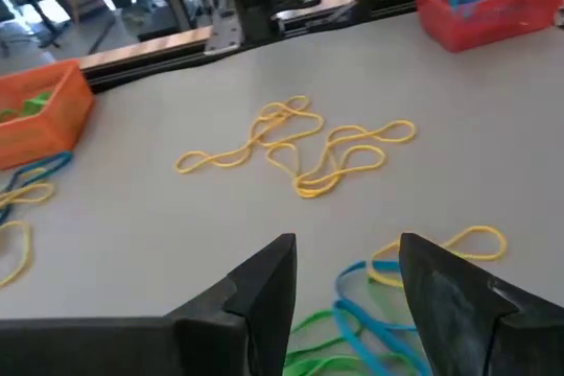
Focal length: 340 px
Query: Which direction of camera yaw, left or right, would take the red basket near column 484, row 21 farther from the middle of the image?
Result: left
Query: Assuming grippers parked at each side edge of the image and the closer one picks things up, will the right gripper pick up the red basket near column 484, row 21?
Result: yes
